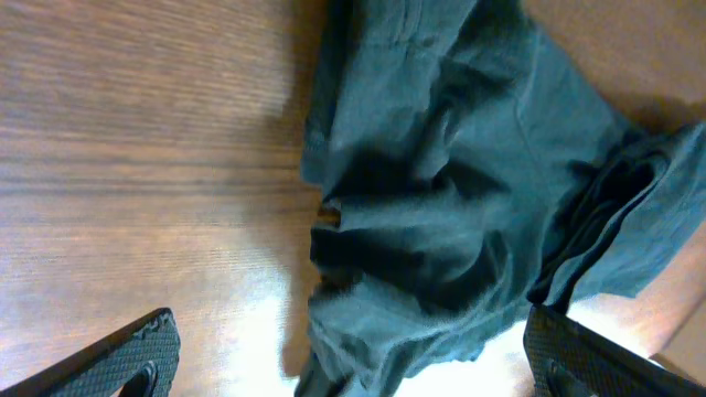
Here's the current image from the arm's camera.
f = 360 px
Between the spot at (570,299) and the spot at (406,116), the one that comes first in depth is the spot at (406,116).
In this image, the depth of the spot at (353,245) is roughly six inches.
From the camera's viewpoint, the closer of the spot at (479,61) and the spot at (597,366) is the spot at (597,366).
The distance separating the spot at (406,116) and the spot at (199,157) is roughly three inches.
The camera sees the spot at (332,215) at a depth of six inches.
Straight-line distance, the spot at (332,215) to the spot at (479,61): three inches.
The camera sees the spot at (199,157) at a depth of five inches.
